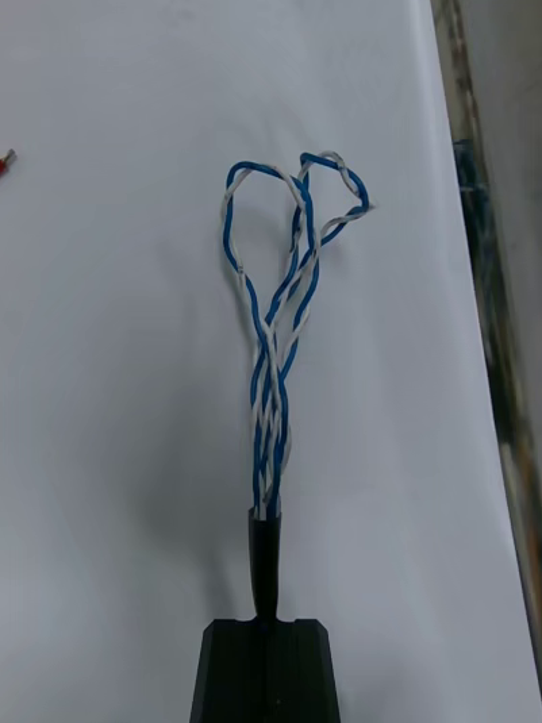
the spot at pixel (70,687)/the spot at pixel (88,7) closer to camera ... spot at pixel (88,7)
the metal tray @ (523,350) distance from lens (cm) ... 11.6
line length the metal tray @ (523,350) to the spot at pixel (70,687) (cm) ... 13.1
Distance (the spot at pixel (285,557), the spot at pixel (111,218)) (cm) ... 8.4
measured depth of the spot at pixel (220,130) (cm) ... 10.6
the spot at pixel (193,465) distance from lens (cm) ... 11.7
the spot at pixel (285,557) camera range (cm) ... 12.4
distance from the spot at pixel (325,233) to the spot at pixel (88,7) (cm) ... 6.1
